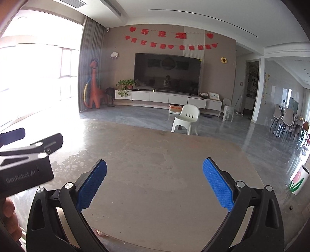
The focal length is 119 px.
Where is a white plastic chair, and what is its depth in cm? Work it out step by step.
Position in the image: (186, 119)
Opposite edges: (175, 117), (197, 120)
Size in pixels = sqrt((197 - 175)^2 + (120 - 117)^2) = 22 px
True size ≈ 31.1 cm
Distance from the camera = focal length * true size / size in pixels = 119 * 31.1 / 22 = 168.2 cm
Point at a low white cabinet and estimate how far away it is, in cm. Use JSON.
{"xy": [166, 97], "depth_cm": 269.3}
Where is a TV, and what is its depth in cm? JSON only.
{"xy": [167, 74], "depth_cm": 259.1}
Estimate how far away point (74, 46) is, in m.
2.301
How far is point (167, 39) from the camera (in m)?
2.341
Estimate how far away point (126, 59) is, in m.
2.643
